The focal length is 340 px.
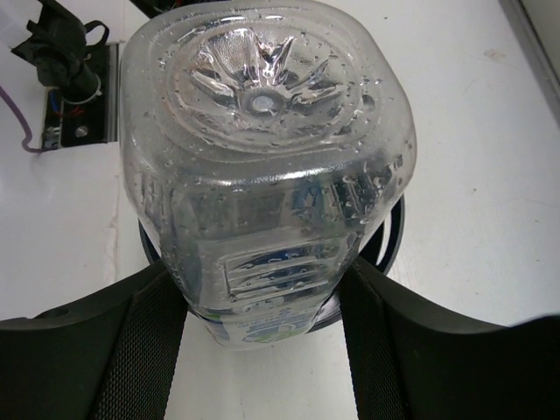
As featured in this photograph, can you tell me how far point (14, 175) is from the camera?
0.525 m

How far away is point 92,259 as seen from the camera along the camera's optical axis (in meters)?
0.482

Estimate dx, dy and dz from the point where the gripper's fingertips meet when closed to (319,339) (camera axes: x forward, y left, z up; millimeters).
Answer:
(297, -58, -146)

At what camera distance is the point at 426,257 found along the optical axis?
1.566 feet

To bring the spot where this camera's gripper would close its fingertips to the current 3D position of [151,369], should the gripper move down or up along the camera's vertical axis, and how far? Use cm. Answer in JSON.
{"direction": "down", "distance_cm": 3.0}

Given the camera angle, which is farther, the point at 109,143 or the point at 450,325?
the point at 109,143

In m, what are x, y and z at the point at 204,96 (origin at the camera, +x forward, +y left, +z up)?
(0.091, 0.020, 0.031)

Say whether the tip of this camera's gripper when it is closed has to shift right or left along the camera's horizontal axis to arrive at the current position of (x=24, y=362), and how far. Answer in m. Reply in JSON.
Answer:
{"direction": "left", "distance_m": 0.034}

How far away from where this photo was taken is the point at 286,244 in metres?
0.090

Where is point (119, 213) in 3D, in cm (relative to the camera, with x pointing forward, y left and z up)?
(50.5, 23.8, 0.3)

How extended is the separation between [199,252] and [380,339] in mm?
49

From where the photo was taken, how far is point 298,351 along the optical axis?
1.452 ft

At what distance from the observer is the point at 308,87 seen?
0.097 meters

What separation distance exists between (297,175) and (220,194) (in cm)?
1.8

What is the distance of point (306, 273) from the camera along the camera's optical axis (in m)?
0.106

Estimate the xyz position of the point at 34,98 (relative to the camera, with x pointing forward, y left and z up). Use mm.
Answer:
(568, 412, 196)

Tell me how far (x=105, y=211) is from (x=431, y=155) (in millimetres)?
501

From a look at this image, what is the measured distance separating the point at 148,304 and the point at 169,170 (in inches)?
1.74

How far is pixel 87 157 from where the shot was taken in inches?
20.97

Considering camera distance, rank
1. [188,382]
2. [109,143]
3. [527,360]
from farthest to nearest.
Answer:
1. [109,143]
2. [188,382]
3. [527,360]

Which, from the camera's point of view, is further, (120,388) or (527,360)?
(120,388)

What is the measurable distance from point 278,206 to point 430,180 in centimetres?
49.1

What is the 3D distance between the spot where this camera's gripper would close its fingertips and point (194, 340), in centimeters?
35.0

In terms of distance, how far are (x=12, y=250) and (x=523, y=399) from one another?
2.004 ft

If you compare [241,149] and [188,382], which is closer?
[241,149]

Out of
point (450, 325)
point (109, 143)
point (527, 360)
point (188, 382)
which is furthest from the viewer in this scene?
point (109, 143)

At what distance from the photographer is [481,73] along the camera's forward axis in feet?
1.880
